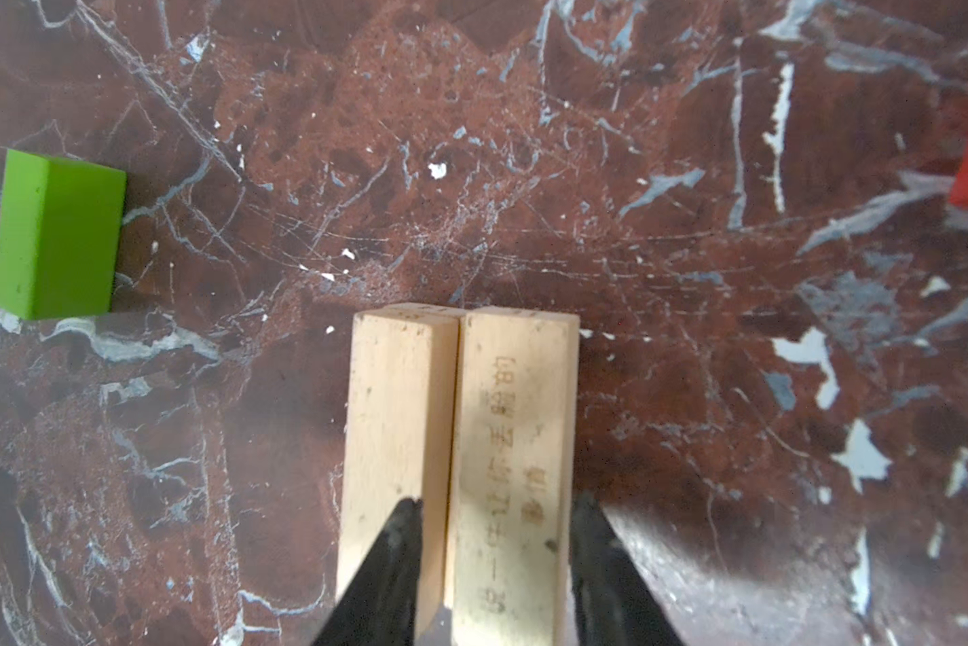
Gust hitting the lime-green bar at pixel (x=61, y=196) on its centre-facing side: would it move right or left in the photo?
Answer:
left
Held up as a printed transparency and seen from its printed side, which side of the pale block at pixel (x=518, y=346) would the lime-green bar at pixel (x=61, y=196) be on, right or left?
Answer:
left
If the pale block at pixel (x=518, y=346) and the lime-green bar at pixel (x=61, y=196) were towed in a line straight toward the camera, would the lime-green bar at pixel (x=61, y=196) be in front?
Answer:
no
